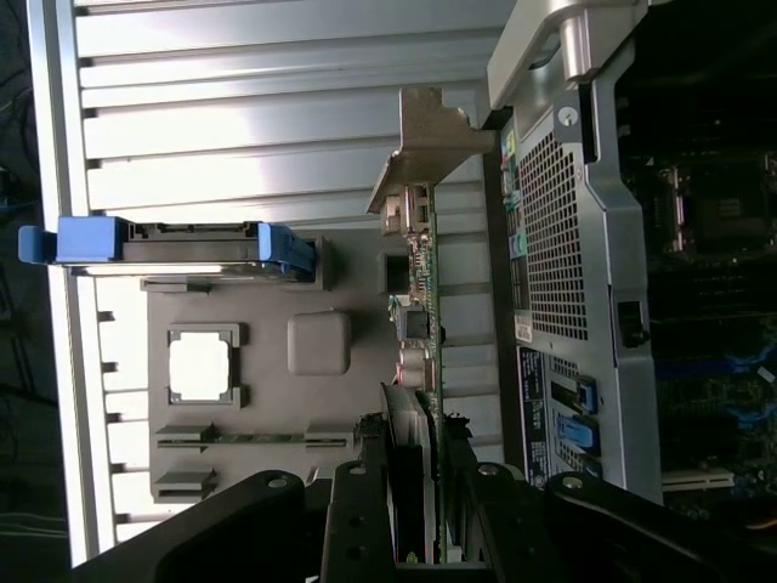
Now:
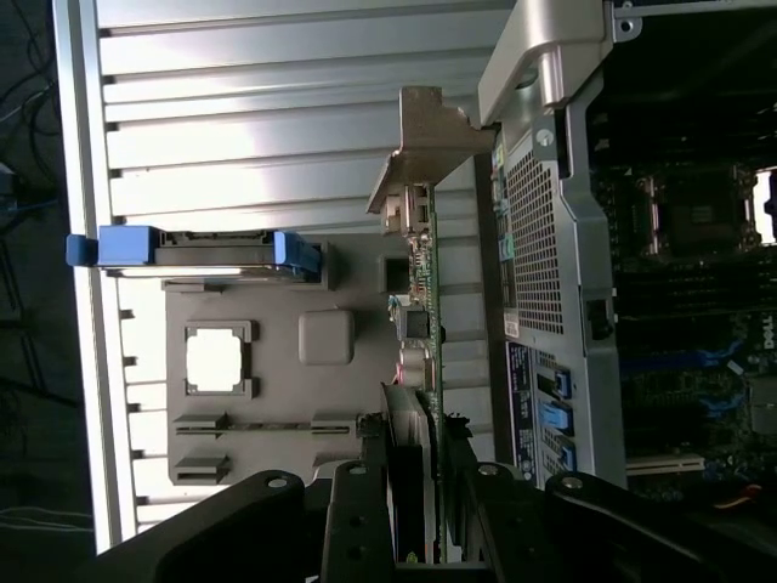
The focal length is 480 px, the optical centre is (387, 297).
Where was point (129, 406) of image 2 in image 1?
[108, 416]
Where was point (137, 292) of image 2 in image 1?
[116, 292]
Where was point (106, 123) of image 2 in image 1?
[83, 109]
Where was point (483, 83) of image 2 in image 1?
[493, 64]
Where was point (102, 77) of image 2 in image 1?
[79, 59]
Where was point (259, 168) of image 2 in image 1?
[251, 158]
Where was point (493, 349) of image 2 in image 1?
[502, 354]
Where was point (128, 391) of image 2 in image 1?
[107, 400]
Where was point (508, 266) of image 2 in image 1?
[519, 264]
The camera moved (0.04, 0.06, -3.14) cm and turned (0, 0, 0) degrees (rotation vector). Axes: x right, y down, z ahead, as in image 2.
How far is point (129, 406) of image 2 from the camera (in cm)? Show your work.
Same point in image 1: (108, 416)
Lens distortion: small
Without the rotation = (108, 416) rotated by (0, 0, 0) degrees = (108, 416)
Disparity in x = 108 - 129 = -21 px
Pixels from centre = 108 - 387 = -279 px
Depth = (focal length × move right - pixels from centre × move ahead) / disparity = (480 × 0.04 - (-279) × (-3.14)) / (-21) = (19.2 - 876.06) / (-21) = -856.86 / (-21) = 40.8 cm
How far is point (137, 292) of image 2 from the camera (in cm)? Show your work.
Same point in image 1: (116, 292)
Lens distortion: small
Without the rotation = (116, 292) rotated by (0, 0, 0) degrees = (116, 292)
Disparity in x = 116 - 137 = -21 px
Pixels from centre = 116 - 387 = -271 px
Depth = (focal length × move right - pixels from centre × move ahead) / disparity = (480 × 0.04 - (-271) × (-3.14)) / (-21) = (19.2 - 850.94) / (-21) = -831.74 / (-21) = 39.6 cm
